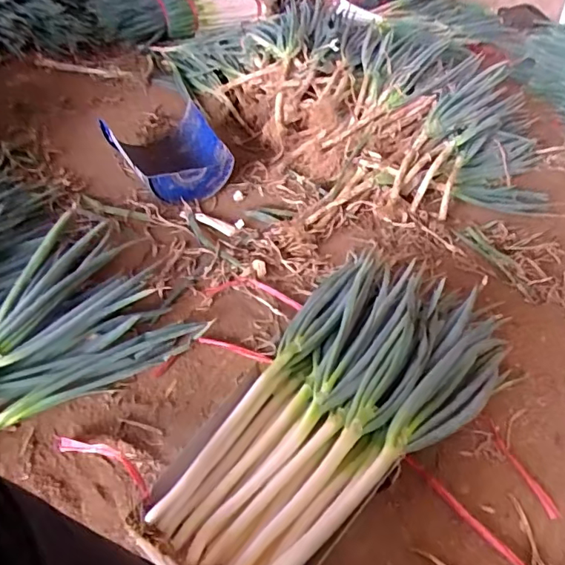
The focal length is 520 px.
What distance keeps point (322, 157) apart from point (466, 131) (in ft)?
1.762

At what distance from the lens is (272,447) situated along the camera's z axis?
0.942m

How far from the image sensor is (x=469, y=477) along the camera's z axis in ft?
3.299

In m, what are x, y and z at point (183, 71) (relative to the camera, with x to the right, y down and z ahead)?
(-0.470, -1.002, 2.458)

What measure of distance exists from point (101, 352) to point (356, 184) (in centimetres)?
97.7

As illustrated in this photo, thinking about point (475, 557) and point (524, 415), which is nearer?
point (475, 557)

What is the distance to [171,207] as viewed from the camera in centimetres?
160.4

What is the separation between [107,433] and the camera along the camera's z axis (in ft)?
3.365

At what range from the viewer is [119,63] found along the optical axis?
2.611m

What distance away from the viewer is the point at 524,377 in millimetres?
1210

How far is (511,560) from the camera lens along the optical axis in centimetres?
89.5

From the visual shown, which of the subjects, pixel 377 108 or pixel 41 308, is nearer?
pixel 41 308

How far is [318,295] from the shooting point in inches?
48.59

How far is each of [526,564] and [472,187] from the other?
1.254m

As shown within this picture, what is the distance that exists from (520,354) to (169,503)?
88.2 cm

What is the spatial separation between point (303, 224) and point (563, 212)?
945 mm

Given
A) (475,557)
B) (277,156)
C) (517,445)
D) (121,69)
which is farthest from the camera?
(121,69)

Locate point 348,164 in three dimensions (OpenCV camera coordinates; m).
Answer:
(0.220, -0.397, 1.735)

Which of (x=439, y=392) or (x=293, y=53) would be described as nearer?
(x=439, y=392)

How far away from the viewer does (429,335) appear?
1074 mm

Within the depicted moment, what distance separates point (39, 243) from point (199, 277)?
0.416m

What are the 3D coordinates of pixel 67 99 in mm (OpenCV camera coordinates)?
(-891, -756, 2140)

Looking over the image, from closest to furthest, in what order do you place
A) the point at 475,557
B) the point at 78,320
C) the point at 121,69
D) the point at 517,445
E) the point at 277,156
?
the point at 475,557, the point at 517,445, the point at 78,320, the point at 277,156, the point at 121,69
